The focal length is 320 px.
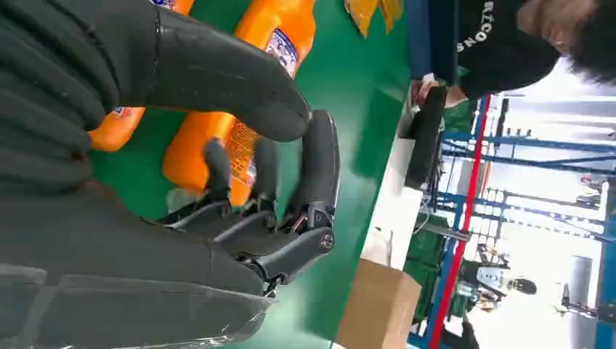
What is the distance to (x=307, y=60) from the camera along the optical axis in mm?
453

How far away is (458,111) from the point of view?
8.866 feet

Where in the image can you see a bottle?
(190,150)

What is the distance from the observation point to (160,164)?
0.927 ft

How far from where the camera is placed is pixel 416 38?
2.663 feet

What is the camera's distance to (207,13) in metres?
0.301
